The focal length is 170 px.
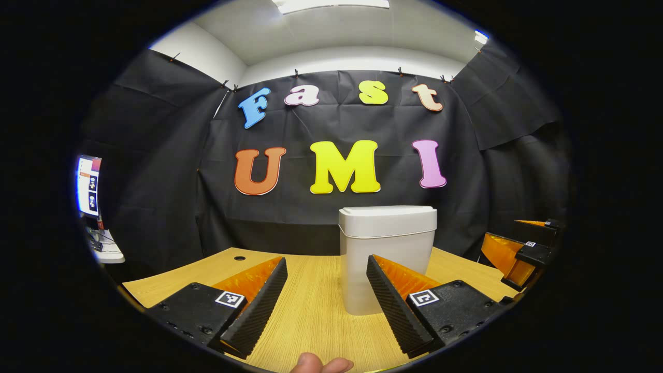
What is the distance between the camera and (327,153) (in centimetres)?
81.6

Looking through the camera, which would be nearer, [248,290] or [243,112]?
[248,290]

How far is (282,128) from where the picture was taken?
0.86 m

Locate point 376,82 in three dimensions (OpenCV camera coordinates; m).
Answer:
(0.322, -0.828, 0.864)

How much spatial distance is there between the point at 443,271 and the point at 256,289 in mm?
627

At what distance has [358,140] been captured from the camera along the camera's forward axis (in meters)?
0.82

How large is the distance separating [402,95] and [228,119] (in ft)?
3.86

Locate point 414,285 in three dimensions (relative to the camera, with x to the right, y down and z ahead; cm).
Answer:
(5.5, 7.0, 7.9)

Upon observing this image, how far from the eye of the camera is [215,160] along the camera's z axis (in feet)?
2.59

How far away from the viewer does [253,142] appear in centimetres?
85.3

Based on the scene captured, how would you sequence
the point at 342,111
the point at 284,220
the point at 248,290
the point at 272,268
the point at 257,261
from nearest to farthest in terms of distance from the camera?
the point at 248,290 < the point at 272,268 < the point at 257,261 < the point at 284,220 < the point at 342,111

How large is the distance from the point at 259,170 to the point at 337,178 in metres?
0.42

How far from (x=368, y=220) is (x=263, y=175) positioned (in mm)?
694

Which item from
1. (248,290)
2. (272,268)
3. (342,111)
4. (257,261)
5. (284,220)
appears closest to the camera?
(248,290)

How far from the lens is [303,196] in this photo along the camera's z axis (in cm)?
77.6

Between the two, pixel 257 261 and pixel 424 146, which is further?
pixel 424 146

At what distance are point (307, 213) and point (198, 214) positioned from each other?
2.111ft

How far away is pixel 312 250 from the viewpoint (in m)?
0.71

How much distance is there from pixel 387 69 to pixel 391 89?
29.6cm

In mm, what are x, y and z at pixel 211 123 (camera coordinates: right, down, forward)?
(-806, -520, 824)

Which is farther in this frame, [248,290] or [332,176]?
[332,176]

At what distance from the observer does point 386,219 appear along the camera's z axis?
264mm

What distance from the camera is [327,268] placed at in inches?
22.19
